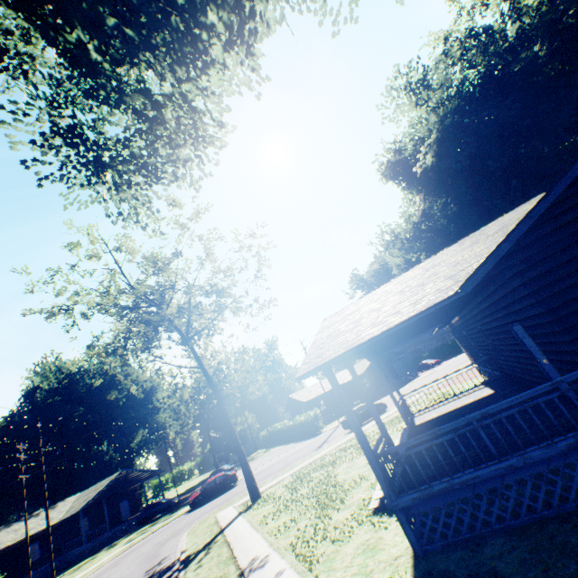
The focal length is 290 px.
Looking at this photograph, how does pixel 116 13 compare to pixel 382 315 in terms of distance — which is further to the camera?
pixel 116 13

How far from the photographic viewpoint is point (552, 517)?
5.54 meters

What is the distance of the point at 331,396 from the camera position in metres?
50.9

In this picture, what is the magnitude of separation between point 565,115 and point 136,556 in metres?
36.7

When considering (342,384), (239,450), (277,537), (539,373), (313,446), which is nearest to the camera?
(539,373)

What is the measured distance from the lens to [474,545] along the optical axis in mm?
5797

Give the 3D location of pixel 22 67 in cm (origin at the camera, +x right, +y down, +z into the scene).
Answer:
(-1370, -1138, 1484)

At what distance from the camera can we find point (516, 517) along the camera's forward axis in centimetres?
602

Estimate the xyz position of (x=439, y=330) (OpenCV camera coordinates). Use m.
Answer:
(41.36, 11.55, 79.50)

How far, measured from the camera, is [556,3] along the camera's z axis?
430 inches

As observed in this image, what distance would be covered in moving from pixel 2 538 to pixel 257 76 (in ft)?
168

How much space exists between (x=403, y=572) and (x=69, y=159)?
63.9 feet

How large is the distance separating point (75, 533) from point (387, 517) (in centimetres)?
4473

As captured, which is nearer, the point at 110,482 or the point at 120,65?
the point at 120,65

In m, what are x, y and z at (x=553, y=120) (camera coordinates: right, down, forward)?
(14.42, -9.19, 15.77)

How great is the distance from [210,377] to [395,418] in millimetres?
14637

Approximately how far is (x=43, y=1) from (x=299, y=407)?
5350 cm

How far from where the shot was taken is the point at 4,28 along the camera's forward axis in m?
12.9

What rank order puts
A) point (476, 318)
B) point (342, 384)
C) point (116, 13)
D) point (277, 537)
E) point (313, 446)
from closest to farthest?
1. point (277, 537)
2. point (476, 318)
3. point (116, 13)
4. point (313, 446)
5. point (342, 384)

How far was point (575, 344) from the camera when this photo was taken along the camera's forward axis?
583 cm

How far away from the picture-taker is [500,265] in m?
6.61

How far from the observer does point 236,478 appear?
29.2 meters
